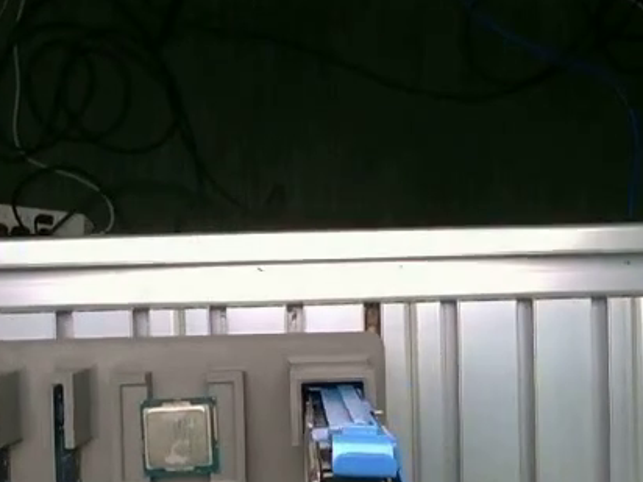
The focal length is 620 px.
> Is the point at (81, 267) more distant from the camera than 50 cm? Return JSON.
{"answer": false}
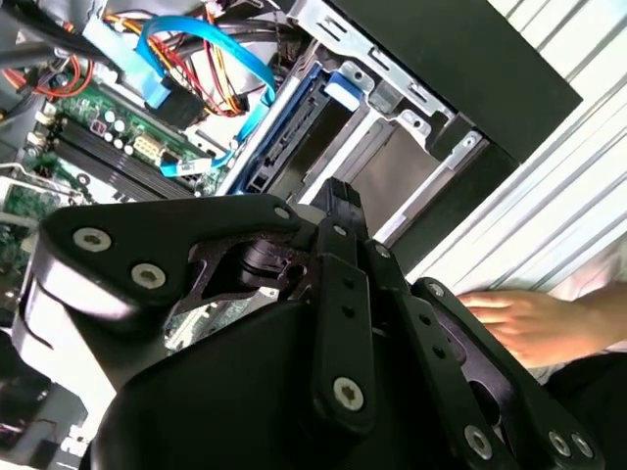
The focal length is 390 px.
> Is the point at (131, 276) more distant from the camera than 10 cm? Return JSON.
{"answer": false}
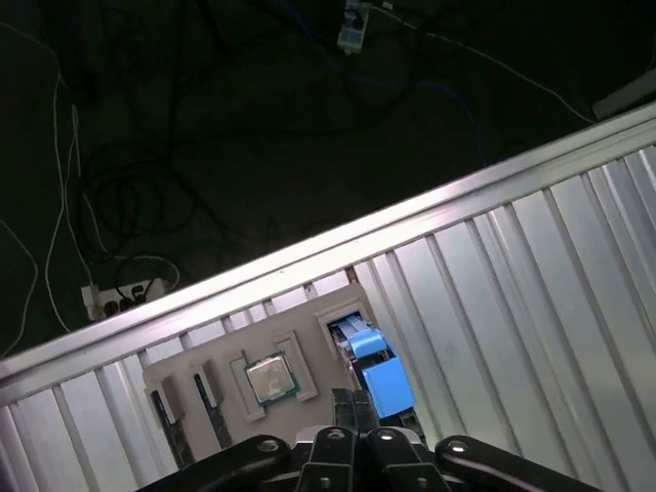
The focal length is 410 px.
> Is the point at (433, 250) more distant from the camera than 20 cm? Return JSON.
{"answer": true}
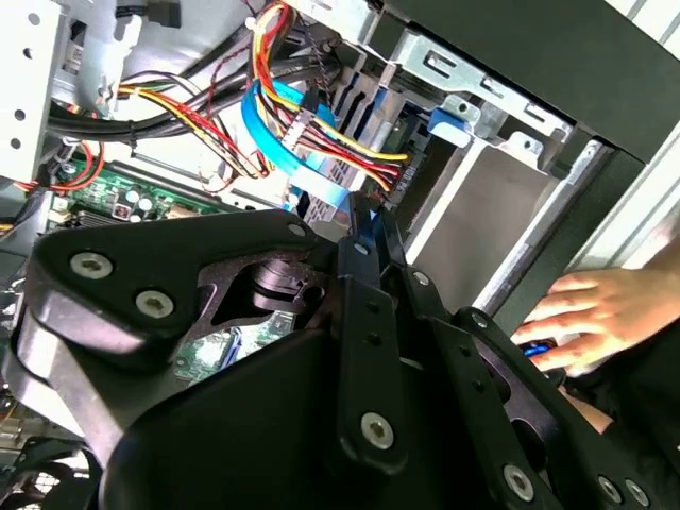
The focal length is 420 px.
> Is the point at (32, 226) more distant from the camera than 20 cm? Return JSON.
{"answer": true}
